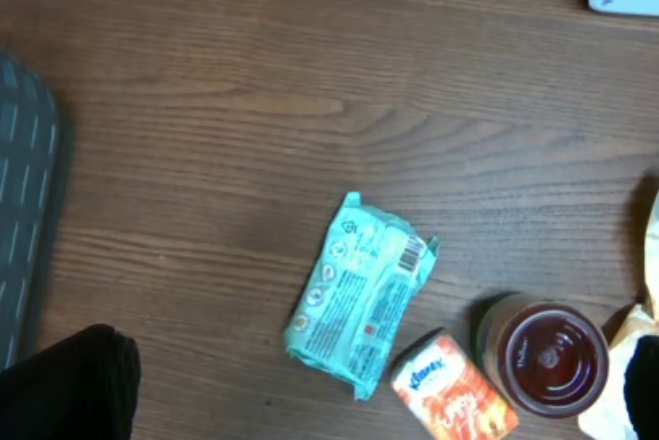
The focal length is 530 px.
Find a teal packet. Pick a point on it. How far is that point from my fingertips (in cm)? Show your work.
Where the fingertips would meet: at (371, 359), depth: about 9.5 cm
Teal packet: at (373, 266), depth: about 36.5 cm
Forward = object depth - fingertip depth = 36.5 - 9.5 = 27.0 cm
Right of the fingertips: about -0.2 cm
Down from the fingertips: about 3.1 cm
Total distance = sqrt(forward^2 + right^2 + down^2) = sqrt(27.0^2 + (-0.2)^2 + 3.1^2) = 27.2 cm
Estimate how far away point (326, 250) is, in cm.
37.0
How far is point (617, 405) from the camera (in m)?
0.342
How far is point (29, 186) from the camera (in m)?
0.336
